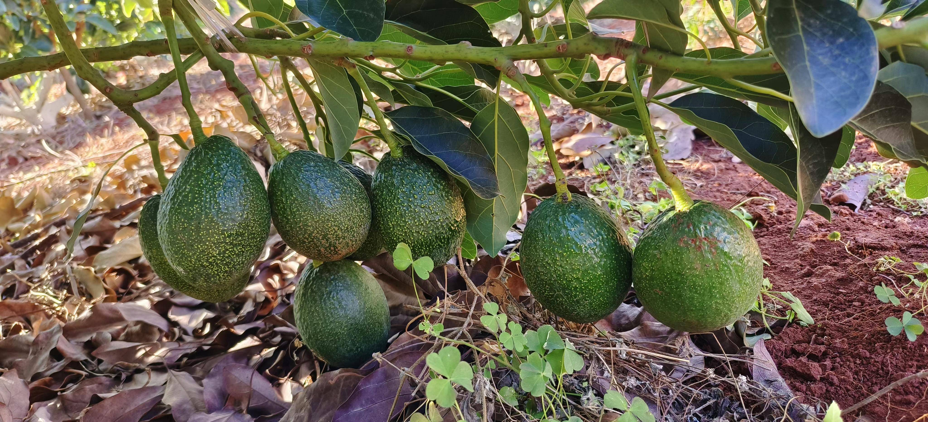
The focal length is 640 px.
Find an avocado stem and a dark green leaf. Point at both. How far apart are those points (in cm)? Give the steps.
Avocado stem: pixel (651, 139), depth ≈ 37.9 cm
Dark green leaf: pixel (746, 138), depth ≈ 40.5 cm
Gap across the image ≈ 6.8 cm
Depth gap = 40.5 − 37.9 = 2.6 cm
Total distance = √(gap across the image² + depth gap²) = √(6.8² + 2.6²) = 7.3 cm
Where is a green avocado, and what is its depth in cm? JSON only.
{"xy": [213, 219], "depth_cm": 38.3}
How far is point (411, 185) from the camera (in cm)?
42.5
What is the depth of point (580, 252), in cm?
40.1
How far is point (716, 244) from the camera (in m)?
0.376
